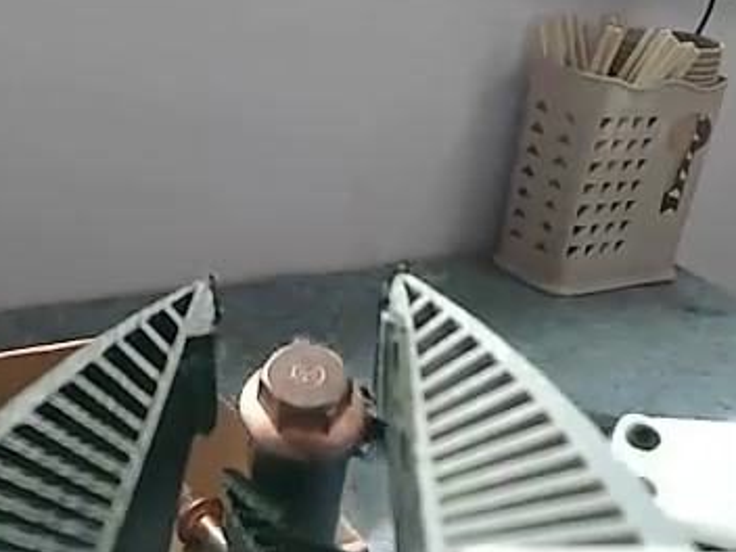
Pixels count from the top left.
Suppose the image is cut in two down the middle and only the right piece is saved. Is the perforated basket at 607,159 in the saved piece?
yes
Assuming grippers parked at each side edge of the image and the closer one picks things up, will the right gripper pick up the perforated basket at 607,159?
yes
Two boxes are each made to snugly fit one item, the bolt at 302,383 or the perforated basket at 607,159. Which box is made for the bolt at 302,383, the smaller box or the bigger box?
the smaller box
